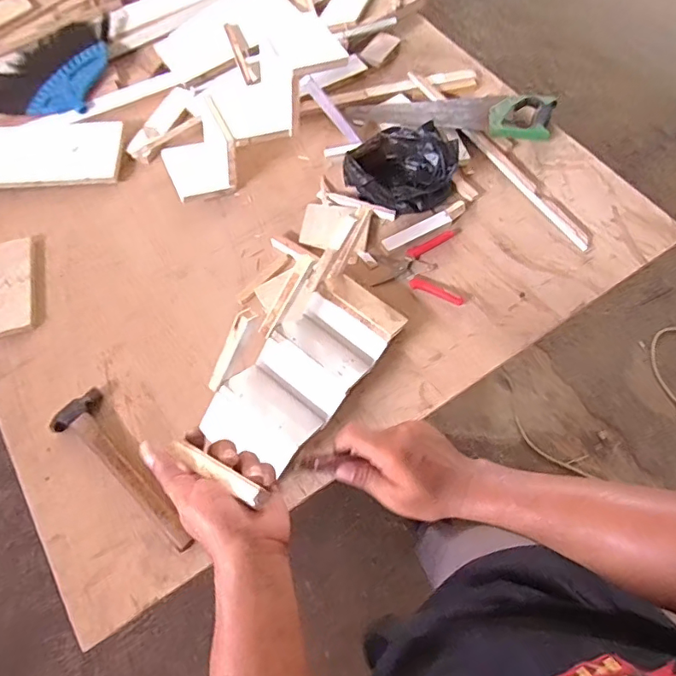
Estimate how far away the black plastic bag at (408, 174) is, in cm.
96.4
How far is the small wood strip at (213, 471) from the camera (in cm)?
43.5
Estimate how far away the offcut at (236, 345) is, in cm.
71.4
